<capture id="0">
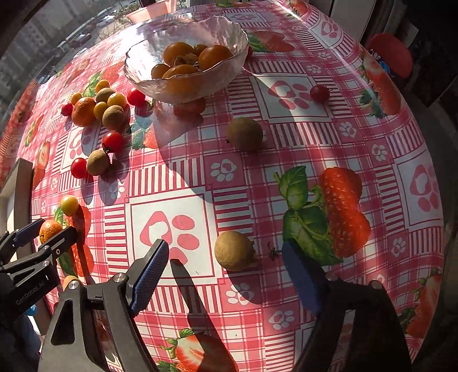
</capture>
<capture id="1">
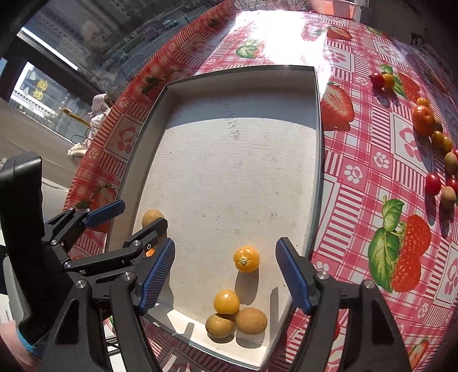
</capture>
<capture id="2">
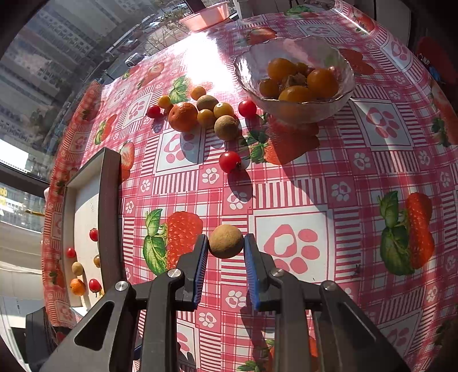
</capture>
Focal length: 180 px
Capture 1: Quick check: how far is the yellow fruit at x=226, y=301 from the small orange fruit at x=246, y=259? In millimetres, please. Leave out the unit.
41
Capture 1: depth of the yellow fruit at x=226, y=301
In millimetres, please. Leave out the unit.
126
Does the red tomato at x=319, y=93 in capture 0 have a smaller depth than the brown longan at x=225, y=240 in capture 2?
No
